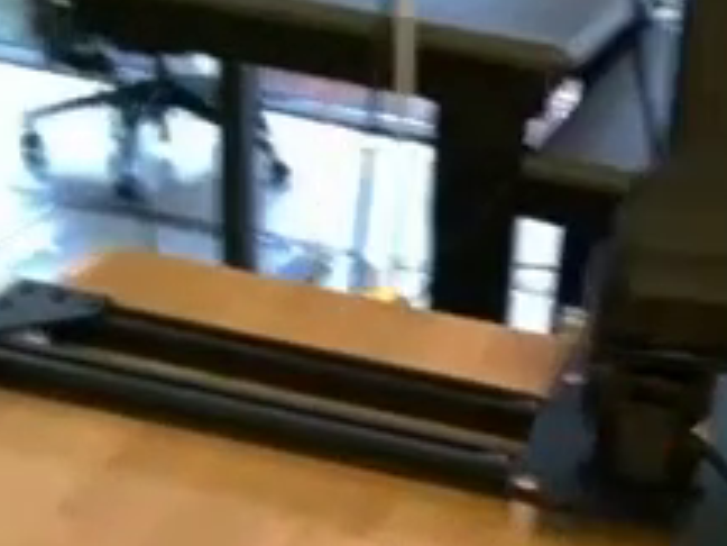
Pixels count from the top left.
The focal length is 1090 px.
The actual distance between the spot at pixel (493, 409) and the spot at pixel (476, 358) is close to seventy-three millimetres.
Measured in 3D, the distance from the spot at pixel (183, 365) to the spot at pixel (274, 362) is fifty millimetres.
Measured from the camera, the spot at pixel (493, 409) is six hundred millimetres away.
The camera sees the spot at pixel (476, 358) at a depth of six hundred seventy millimetres.
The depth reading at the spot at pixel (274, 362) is six hundred forty-three millimetres.
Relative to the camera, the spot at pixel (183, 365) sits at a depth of six hundred fifty-three millimetres.
